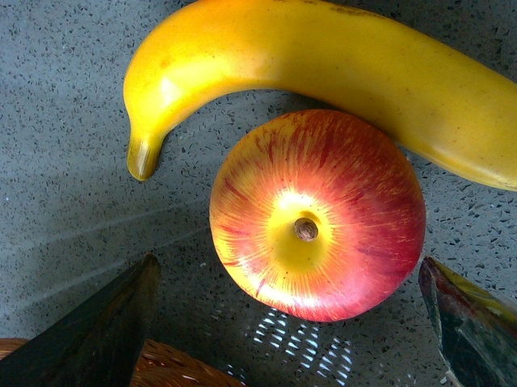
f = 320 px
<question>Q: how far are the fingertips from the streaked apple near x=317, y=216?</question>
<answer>About 1.9 cm from the streaked apple near x=317, y=216.</answer>
